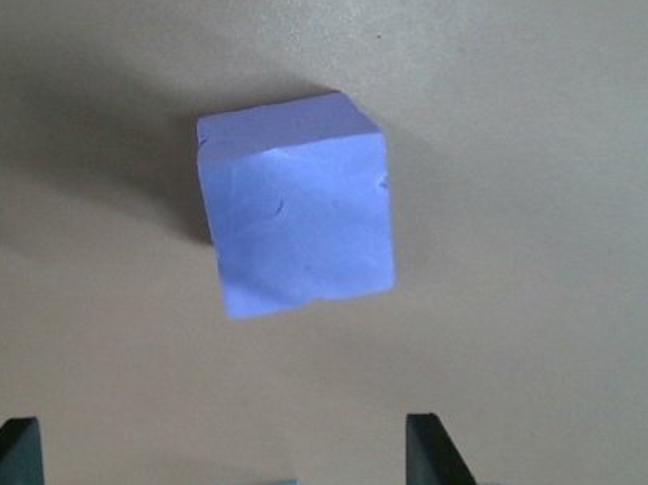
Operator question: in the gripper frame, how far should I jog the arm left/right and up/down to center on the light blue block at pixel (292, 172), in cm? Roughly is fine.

Right 2 centimetres; up 6 centimetres

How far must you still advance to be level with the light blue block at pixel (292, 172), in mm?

45 millimetres

